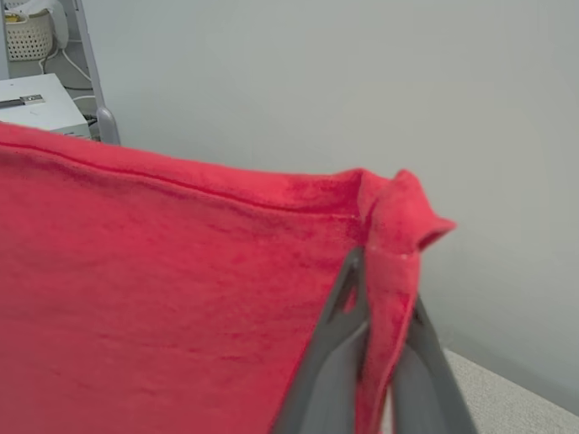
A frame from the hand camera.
depth of point [511, 82] ... 34.5cm
camera depth of point [566, 108] ... 32.8cm
point [533, 355] depth estimate ... 49.9cm
range offset point [523, 283] behind point [539, 50] ... 12.4cm
